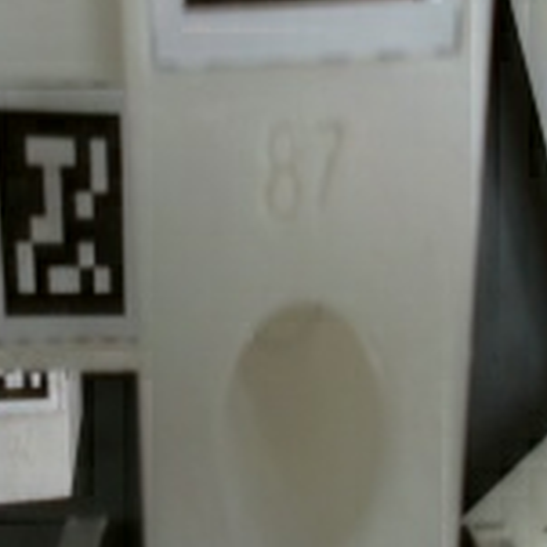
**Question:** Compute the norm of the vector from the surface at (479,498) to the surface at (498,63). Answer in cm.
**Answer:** ~9.7 centimetres.

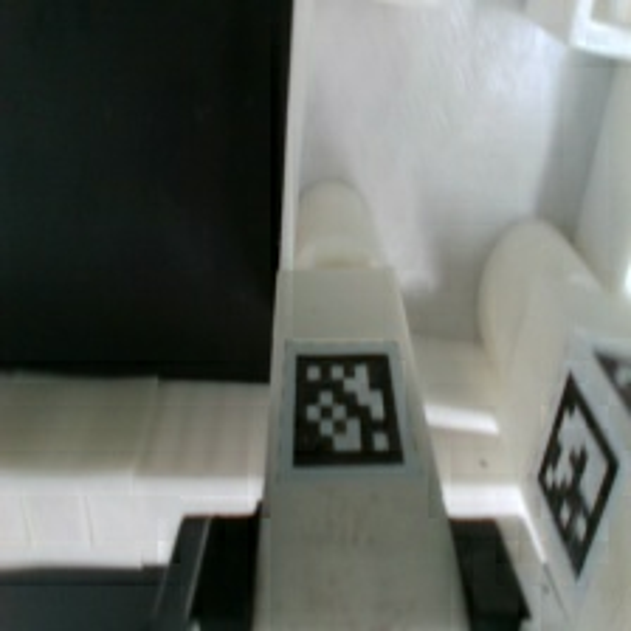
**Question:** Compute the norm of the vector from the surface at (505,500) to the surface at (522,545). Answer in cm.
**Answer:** ~7.8 centimetres.

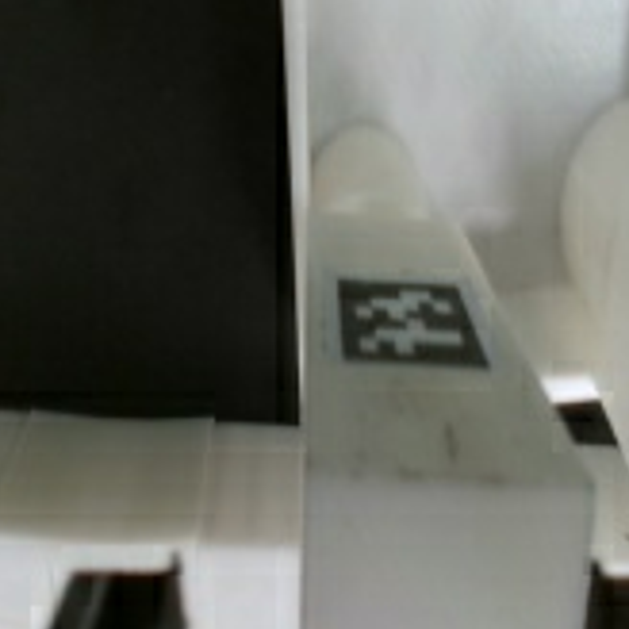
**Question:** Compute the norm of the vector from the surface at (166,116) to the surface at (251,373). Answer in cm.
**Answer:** ~4.6 centimetres.

